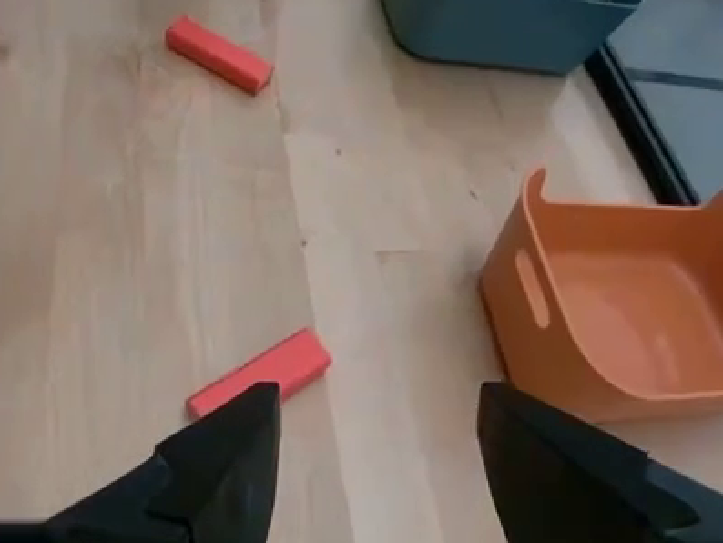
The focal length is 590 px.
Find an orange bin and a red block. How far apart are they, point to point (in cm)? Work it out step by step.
Orange bin: pixel (672, 308), depth ≈ 41.0 cm
Red block: pixel (230, 61), depth ≈ 40.6 cm
Offset across the image ≈ 35.4 cm
Depth offset = 41.0 − 40.6 = 0.4 cm
Straight-line distance = √(offset across the image² + depth offset²) = √(35.4² + 0.4²) = 35.4 cm
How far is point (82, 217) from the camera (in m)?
0.333
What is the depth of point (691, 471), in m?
0.350
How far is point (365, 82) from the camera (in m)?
0.453
